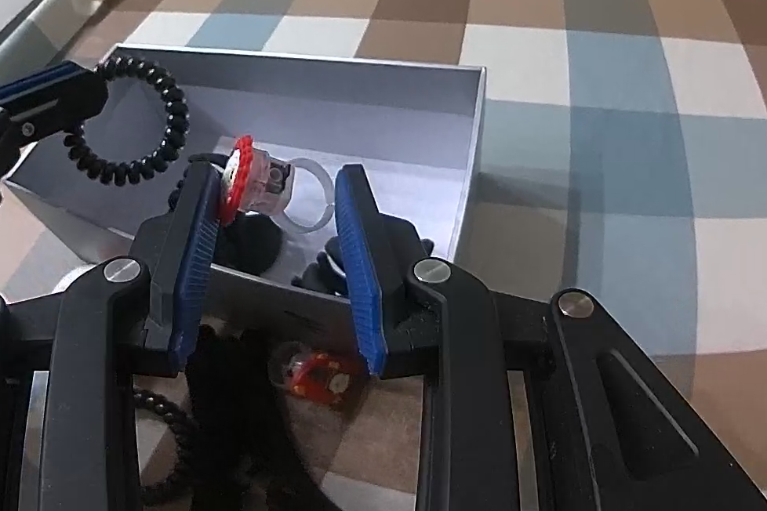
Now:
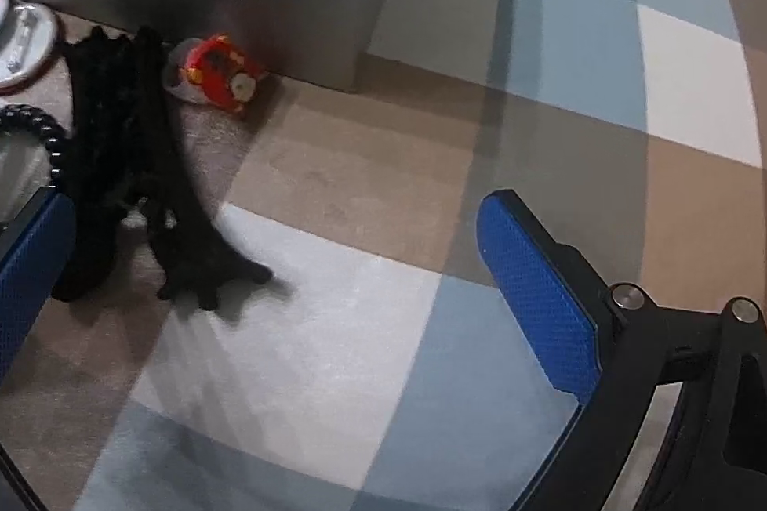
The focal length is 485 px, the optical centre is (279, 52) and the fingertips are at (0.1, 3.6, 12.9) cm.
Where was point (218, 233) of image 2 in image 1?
[324, 496]
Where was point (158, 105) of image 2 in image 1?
[266, 399]
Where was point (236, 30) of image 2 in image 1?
[330, 343]
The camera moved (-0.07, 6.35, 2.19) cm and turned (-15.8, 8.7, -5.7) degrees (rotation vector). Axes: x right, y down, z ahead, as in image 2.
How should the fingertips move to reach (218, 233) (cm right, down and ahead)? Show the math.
In image 1: (324, 496)
Lens distortion: too large to triangulate
Depth ≈ 11.9 cm
Right of the camera ≈ -1.6 cm
Down from the camera ≈ 4.7 cm
Offset = (right, down, depth) − fingertips = (-1.6, 4.7, 11.9) − (0.1, 3.6, 12.9) = (-1.7, 1.1, -1.0) cm
Would the fingertips close on that exact spot? yes
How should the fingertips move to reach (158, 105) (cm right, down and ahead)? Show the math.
In image 1: (266, 399)
Lens distortion: too large to triangulate
Depth ≈ 14.3 cm
Right of the camera = (x − centre x) × depth / focal length = (158 − 279) × 14.3 / 485 = -3.6 cm
Down from the camera = (y − centre y) × depth / focal length = (105 − 52) × 14.3 / 485 = 1.6 cm
Offset = (right, down, depth) − fingertips = (-3.6, 1.6, 14.3) − (0.1, 3.6, 12.9) = (-3.7, -2.0, 1.4) cm
Would the fingertips close on that exact spot? no
